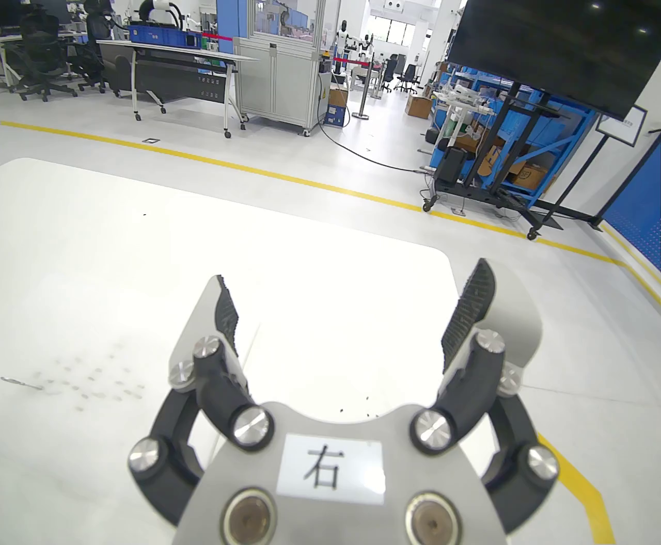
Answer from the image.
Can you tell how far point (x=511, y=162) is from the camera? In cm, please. 201 cm from the camera.
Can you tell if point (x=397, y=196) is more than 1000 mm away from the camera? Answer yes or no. yes
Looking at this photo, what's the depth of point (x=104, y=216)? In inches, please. I'd estimate 16 in.
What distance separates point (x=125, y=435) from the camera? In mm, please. About 212 mm from the camera.
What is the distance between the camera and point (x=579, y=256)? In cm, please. It's roughly 186 cm from the lens.
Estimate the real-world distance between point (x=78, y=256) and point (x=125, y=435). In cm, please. Best guess: 29 cm.
